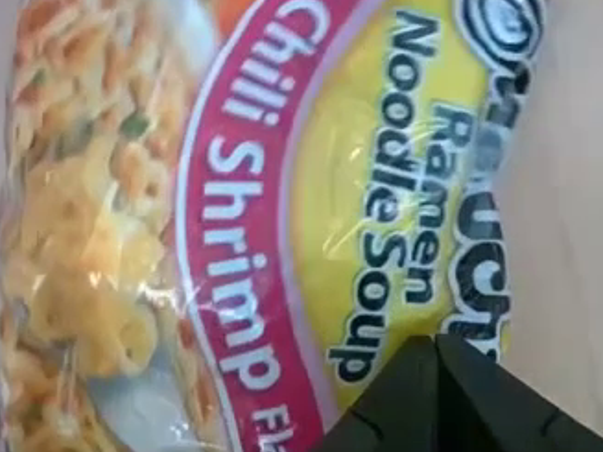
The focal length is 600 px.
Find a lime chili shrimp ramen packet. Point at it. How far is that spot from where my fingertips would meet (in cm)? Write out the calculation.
Where the fingertips would meet: at (440, 363), depth ≈ 11.0 cm
Lime chili shrimp ramen packet: at (268, 89), depth ≈ 10.1 cm
Ahead = object depth − fingertip depth = 10.1 − 11.0 = -0.9 cm
Right of the fingertips ≈ -3.0 cm
Down from the fingertips ≈ -4.8 cm
Total distance = √(ahead² + right² + down²) = √((-0.9)² + (-3.0)² + (-4.8)²) = 5.7 cm
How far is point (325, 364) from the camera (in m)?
0.10
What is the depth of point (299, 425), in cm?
10.2
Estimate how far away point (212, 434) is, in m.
0.10
